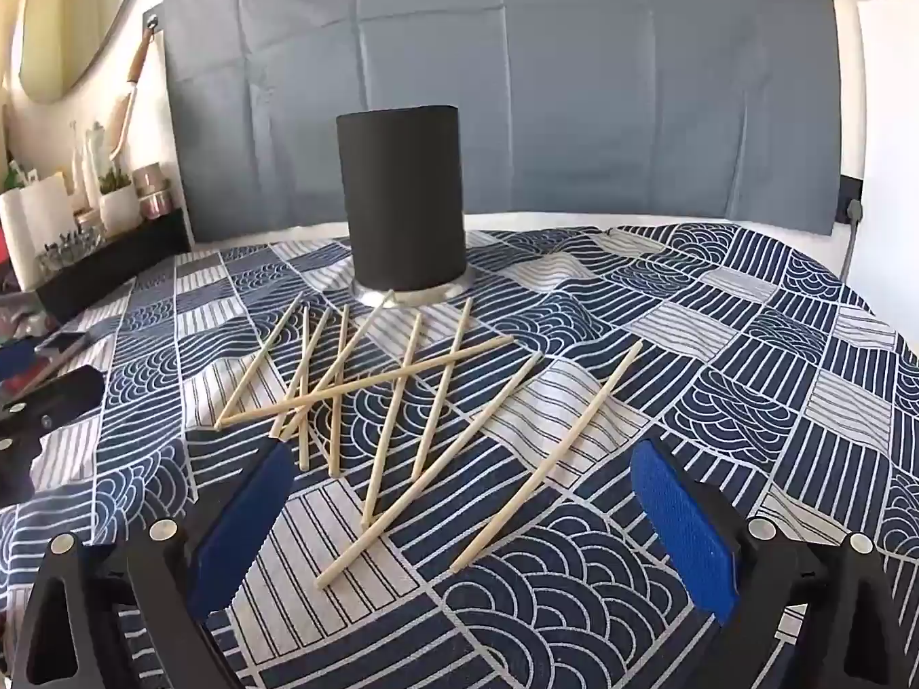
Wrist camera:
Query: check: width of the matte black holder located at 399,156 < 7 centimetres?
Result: no
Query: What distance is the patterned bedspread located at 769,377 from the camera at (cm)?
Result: ~22.6 centimetres
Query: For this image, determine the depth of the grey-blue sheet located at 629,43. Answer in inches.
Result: ~17.7 inches
